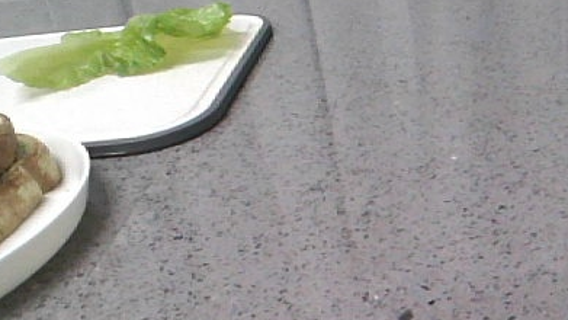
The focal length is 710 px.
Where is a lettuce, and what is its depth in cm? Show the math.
Pixel: (83, 56)
Edge pixels: (10, 78), (229, 20)
Size in pixels = sqrt((229 - 10)**2 + (78 - 20)**2) = 227 px
Physical size ~ 14.7 cm
Depth = focal length * physical size / size in pixels = 710 * 14.7 / 227 = 46.0 cm
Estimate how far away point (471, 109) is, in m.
0.388
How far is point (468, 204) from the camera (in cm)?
30.1
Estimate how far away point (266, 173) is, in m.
0.347
